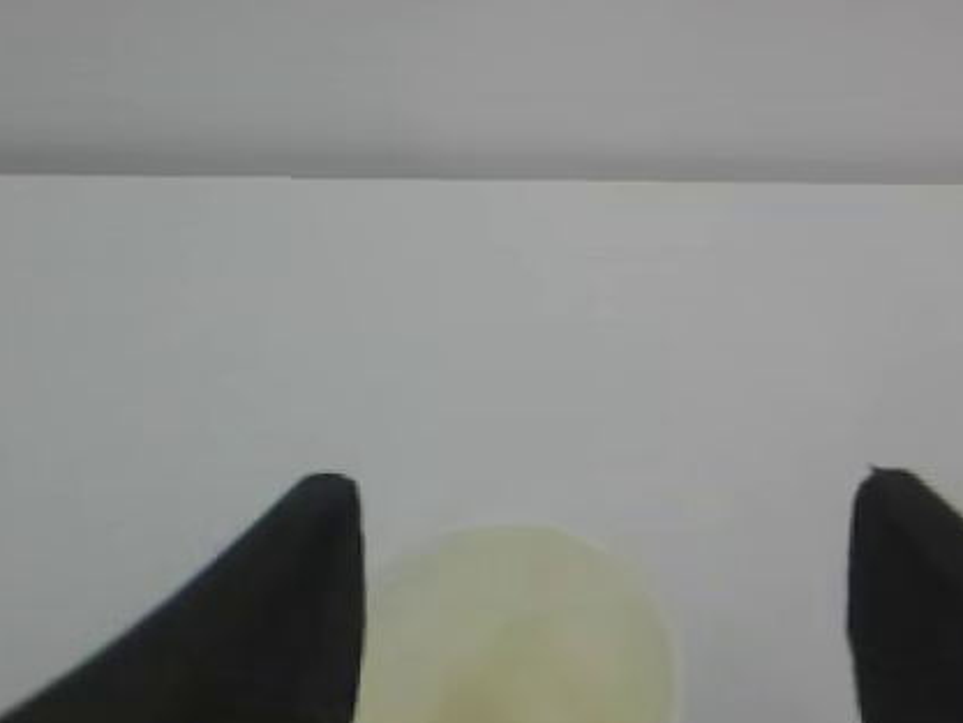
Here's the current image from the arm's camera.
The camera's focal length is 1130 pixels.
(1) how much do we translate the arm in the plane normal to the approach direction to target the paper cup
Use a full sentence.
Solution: The lateral and vertical move bringing the gripper in line with the paper cup is 0.019 m to the left and 0.123 m down.
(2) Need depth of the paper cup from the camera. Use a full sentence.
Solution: Along the camera's viewing axis, the paper cup is 0.268 m out.
